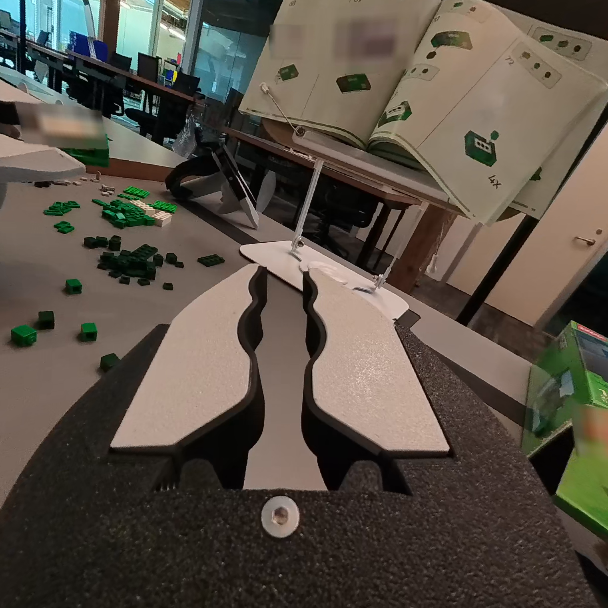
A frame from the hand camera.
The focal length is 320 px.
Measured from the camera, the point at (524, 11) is 33.4 cm away.
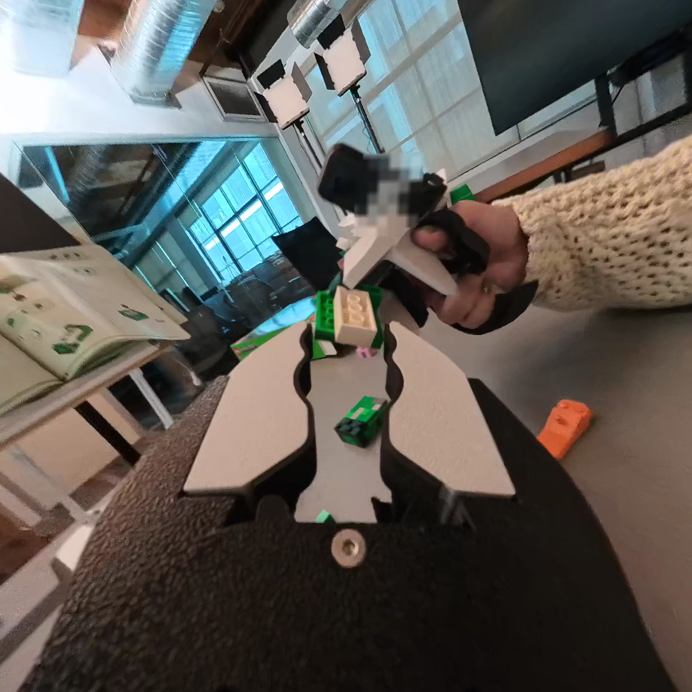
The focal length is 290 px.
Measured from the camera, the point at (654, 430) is 15.7 cm away.
